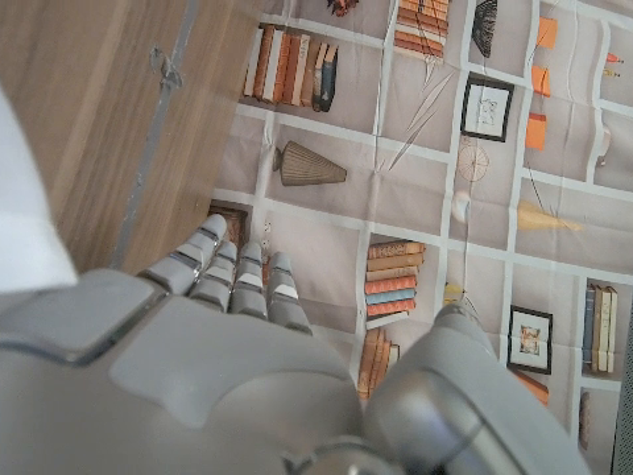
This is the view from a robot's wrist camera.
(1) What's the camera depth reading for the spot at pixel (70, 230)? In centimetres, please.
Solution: 15.3 cm.
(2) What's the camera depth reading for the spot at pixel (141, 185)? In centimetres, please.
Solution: 22.5 cm.
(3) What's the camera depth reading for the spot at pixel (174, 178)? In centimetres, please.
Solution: 29.4 cm.
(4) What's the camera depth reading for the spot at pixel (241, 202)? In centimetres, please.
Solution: 49.0 cm.
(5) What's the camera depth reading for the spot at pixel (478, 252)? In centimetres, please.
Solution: 58.3 cm.
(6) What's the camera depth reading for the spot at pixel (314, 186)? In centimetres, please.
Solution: 53.0 cm.
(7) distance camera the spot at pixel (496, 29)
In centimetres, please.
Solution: 62.0 cm.
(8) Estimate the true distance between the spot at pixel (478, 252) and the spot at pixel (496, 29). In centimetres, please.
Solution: 40.6 cm.
